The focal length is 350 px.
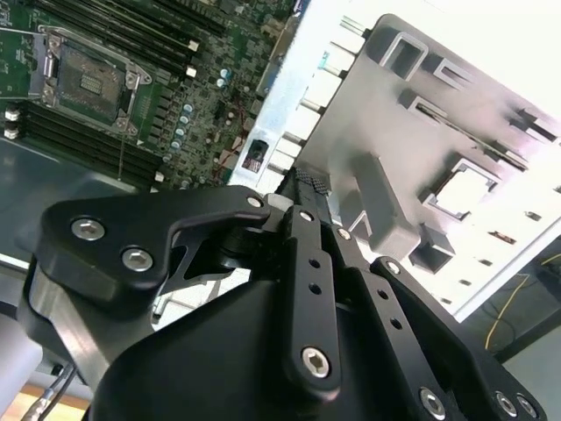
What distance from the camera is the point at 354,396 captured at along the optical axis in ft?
0.226

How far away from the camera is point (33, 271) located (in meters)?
0.078

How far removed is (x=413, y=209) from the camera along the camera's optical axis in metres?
0.401

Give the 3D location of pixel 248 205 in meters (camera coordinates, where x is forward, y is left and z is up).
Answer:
(0.113, 0.010, 0.001)

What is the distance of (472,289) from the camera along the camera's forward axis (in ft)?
1.552

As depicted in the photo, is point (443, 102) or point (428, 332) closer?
point (428, 332)

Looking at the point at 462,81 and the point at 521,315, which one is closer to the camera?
the point at 462,81

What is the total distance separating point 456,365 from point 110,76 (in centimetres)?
34.7

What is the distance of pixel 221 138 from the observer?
350mm

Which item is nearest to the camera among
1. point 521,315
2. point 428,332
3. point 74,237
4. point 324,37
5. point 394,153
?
point 74,237

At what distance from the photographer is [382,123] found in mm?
350

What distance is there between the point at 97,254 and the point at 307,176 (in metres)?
0.117

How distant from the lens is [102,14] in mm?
294

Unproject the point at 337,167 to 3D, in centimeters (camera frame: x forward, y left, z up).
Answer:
(37.7, -6.4, 4.4)

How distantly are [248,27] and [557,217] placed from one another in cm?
40.9

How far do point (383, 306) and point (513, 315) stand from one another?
6.389ft

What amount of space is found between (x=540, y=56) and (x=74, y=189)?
0.462 m

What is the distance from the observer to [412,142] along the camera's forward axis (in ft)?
1.178

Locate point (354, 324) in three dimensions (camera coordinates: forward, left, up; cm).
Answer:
(9.0, -2.0, -3.0)

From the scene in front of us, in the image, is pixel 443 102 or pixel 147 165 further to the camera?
pixel 147 165

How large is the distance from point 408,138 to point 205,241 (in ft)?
0.996

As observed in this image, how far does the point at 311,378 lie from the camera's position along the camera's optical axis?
0.201ft

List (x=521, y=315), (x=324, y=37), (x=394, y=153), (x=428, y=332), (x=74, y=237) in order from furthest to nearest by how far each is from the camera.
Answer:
(x=521, y=315) > (x=394, y=153) > (x=324, y=37) > (x=428, y=332) > (x=74, y=237)
